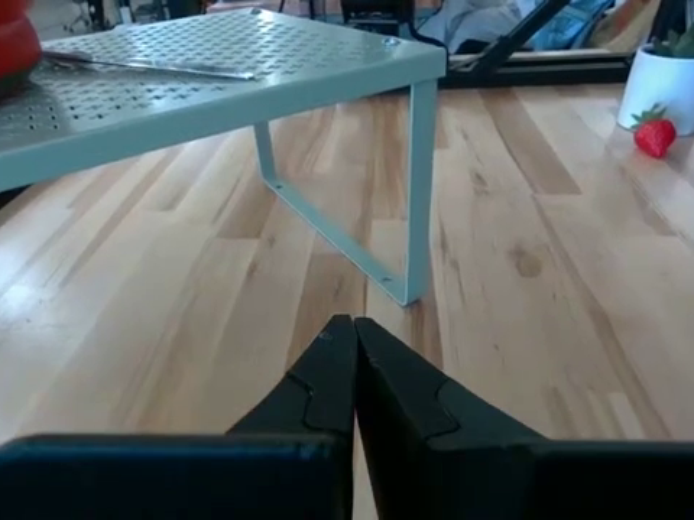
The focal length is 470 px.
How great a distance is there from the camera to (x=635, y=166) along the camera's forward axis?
1.474 feet

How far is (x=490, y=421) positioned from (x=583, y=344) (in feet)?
0.791

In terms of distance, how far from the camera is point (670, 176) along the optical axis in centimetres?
43.1

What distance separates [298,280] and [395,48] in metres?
0.165

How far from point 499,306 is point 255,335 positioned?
0.154 metres

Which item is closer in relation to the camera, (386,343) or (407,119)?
(386,343)

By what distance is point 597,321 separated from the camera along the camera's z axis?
0.289m

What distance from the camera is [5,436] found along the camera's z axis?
0.227 metres

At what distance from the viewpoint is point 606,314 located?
0.962 feet

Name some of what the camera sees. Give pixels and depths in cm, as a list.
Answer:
- rack (276,72): 20.0 cm

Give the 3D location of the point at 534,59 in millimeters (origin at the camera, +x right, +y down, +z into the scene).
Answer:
(264, -285, 688)

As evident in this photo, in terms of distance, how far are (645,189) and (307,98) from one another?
1.137 ft

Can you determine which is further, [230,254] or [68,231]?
[68,231]

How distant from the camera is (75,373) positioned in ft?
0.859

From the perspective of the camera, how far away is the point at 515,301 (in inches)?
12.01

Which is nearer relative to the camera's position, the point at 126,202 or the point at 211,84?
the point at 211,84

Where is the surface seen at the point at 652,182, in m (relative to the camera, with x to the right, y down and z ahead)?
(0.261, -0.066, 0.422)

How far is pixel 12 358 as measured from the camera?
10.67 inches
